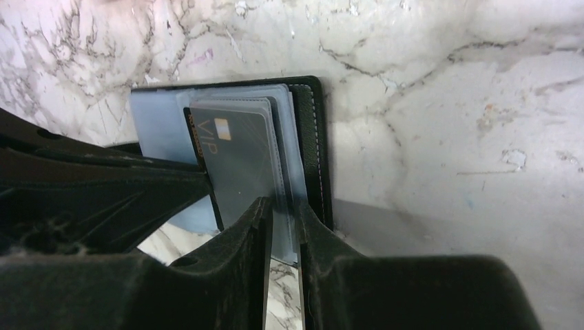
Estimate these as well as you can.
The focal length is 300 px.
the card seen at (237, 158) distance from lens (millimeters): 157
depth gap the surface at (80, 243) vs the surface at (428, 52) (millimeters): 48
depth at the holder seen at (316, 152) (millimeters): 132
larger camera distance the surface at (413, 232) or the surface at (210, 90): surface at (210, 90)
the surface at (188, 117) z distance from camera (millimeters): 170
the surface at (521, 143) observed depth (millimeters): 93
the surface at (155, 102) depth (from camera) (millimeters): 187
